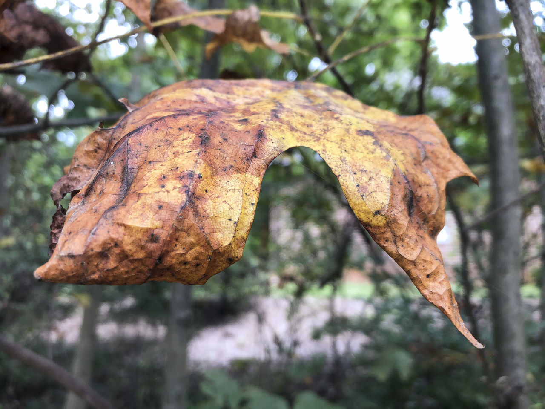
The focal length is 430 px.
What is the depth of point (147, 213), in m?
0.14
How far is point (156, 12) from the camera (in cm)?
27.1
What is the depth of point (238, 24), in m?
0.25
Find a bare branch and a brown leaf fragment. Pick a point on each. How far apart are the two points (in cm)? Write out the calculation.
Bare branch: at (363, 51), depth ≈ 21.8 cm
Brown leaf fragment: at (221, 171), depth ≈ 14.8 cm
Gap in the image plane ≈ 9.2 cm
Depth gap = 21.8 − 14.8 = 7.0 cm
Straight-line distance = √(gap in the image plane² + depth gap²) = √(9.2² + 7.0²) = 11.6 cm
